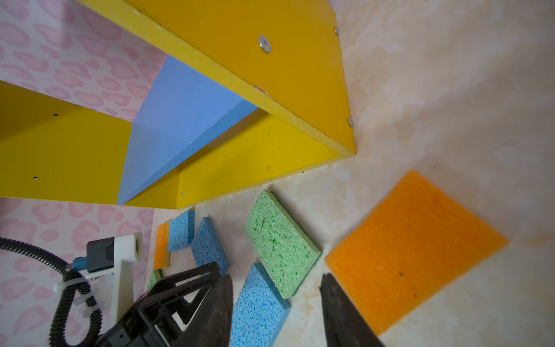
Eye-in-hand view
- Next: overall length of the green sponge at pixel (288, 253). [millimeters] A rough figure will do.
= 113
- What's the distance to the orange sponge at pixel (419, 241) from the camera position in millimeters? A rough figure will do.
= 147
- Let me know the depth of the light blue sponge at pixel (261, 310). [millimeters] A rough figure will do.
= 254
